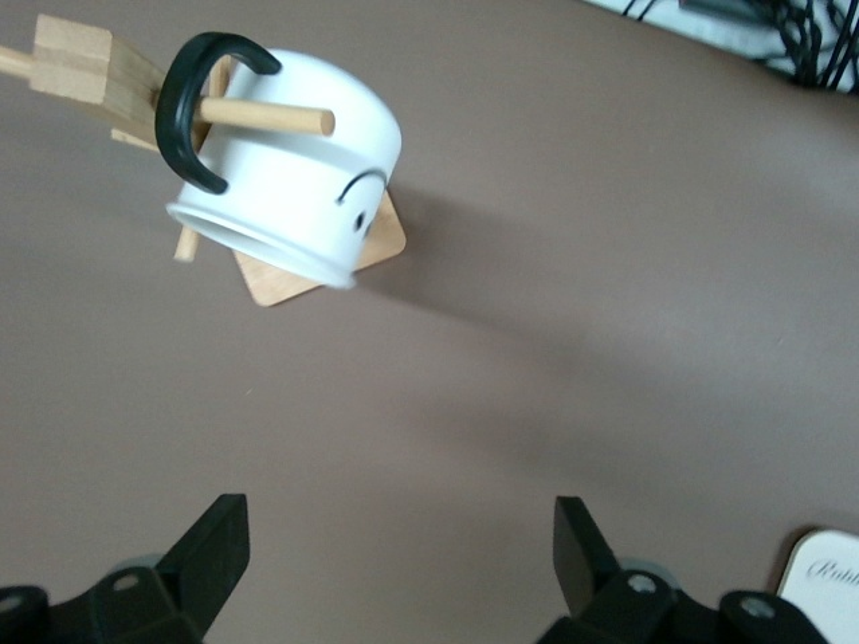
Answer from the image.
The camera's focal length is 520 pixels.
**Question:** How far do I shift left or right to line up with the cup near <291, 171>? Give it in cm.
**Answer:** left by 4.9

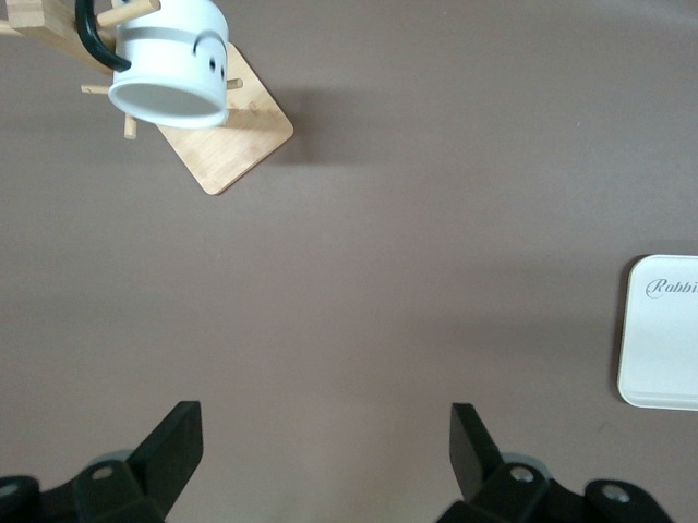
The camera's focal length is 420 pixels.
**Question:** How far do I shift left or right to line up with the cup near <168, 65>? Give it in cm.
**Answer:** left by 12.9

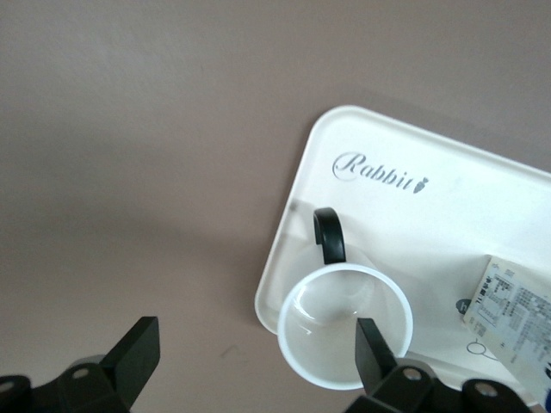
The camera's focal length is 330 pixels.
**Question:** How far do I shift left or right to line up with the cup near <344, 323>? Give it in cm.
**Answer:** right by 7.4

